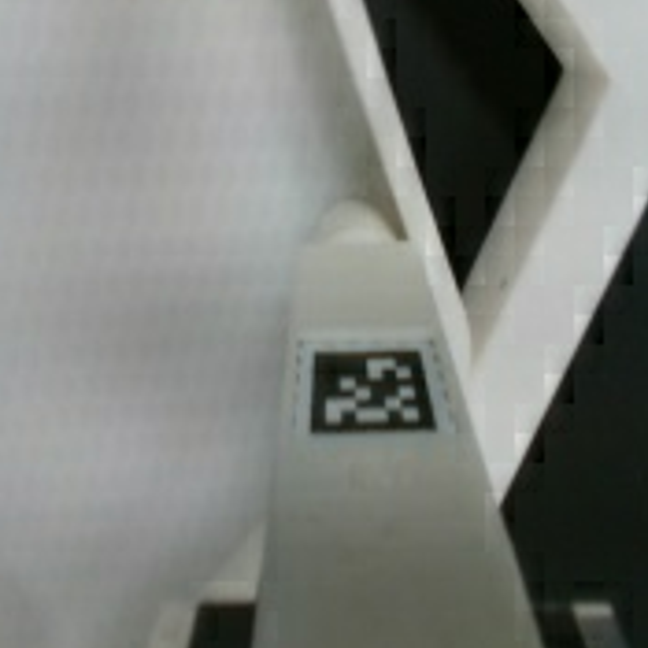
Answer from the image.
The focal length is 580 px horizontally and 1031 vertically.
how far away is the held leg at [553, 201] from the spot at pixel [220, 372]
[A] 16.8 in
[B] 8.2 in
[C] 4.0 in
[C] 4.0 in
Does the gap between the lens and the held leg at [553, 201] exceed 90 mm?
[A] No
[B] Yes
[B] Yes
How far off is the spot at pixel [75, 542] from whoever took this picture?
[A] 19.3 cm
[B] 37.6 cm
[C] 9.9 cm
[A] 19.3 cm
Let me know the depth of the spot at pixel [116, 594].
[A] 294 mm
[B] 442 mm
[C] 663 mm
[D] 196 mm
[D] 196 mm
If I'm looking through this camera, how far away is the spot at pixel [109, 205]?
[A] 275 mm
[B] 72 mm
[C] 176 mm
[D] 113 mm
[C] 176 mm
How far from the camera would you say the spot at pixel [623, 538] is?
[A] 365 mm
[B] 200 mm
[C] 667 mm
[B] 200 mm
